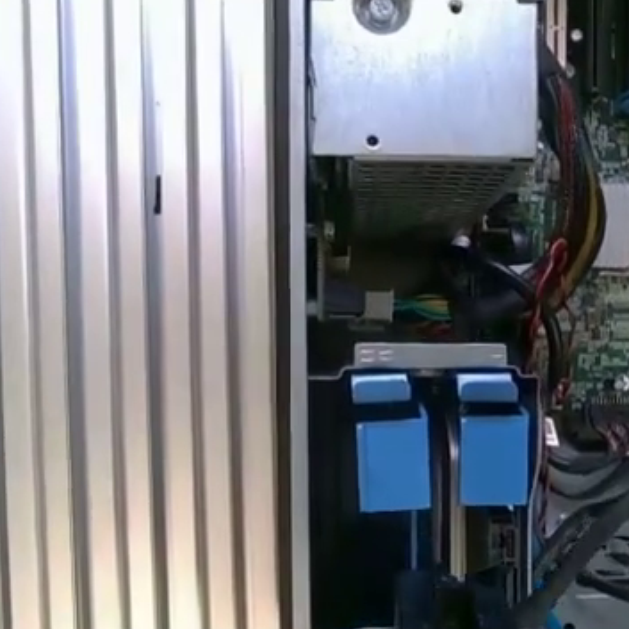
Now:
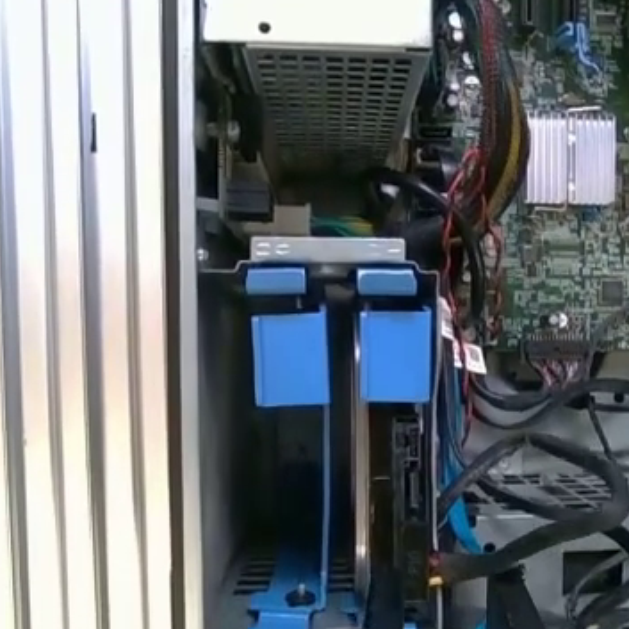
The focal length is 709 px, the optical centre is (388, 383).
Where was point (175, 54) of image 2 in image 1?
[286, 167]
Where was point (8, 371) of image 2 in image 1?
[74, 435]
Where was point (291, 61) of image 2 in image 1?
[393, 168]
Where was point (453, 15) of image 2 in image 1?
hidden
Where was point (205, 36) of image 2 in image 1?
[314, 150]
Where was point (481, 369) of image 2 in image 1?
[554, 441]
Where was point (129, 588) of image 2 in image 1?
out of view
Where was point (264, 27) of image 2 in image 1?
[372, 140]
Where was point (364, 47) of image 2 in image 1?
[470, 158]
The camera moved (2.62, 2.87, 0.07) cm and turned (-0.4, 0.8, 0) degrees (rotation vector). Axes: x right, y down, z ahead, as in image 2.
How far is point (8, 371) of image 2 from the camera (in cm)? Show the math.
Match in image 1: (74, 435)
Lens distortion: small
With the camera's turn undone = (74, 435) rotated by (0.4, -0.8, 0) degrees = (62, 430)
Disparity in y = 430 - 371 = 59 px
Pixels from centre = 430 - 383 = 47 px
Depth = (focal length * move down - pixels from centre * move ahead) / disparity = (709 * 2.87 - 47 * 0.07) / 59 = (2034.83 - 3.29) / 59 = 2031.54 / 59 = 34.4 cm
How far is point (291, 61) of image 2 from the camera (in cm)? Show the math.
Match in image 1: (393, 168)
Lens distortion: small
With the camera's turn undone = (393, 168) rotated by (0.4, -0.8, 0) degrees = (383, 163)
Disparity in y = 163 - 61 = 102 px
Pixels from centre = 163 - 383 = -220 px
Depth = (focal length * move down - pixels from centre * move ahead) / disparity = (709 * 2.87 - (-220) * 0.07) / 102 = (2034.83 - (-15.4)) / 102 = 2050.23 / 102 = 20.1 cm
